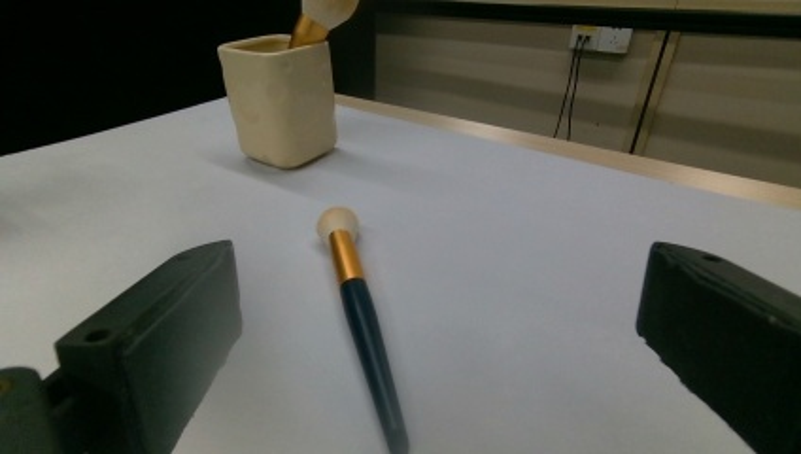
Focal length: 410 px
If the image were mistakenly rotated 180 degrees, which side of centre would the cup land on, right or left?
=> right
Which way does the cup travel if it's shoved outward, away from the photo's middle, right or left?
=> left
